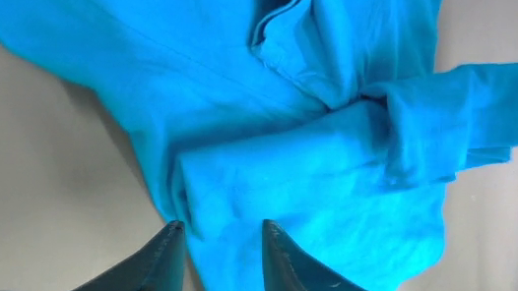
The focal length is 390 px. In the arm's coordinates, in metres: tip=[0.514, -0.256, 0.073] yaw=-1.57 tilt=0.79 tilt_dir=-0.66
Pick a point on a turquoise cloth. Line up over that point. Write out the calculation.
Turquoise cloth: pixel (292, 90)
Spot straight below the gripper: (192, 210)
Offset right in the image ≈ 0.060 m
Offset up in the image ≈ 0.050 m
Image right, in the arm's axes = (cos(yaw), sin(yaw)) = (cos(-1.57), sin(-1.57)) = (0.001, -1.000)
Image up, in the arm's axes = (-sin(yaw), cos(yaw)) = (1.000, 0.001)
Move = offset right × image right + offset up × image up = 0.060 × (0.001, -1.000) + 0.050 × (1.000, 0.001) = (0.050, -0.060) m
Goal = tip + move = (0.514, -0.256) + (0.050, -0.060) = (0.564, -0.316) m
Distance to move = √(0.050² + (-0.060)²) = 0.078 m
Lined up to begin with (within 0.02 m)? 0.078 ≥ 0.02, so no
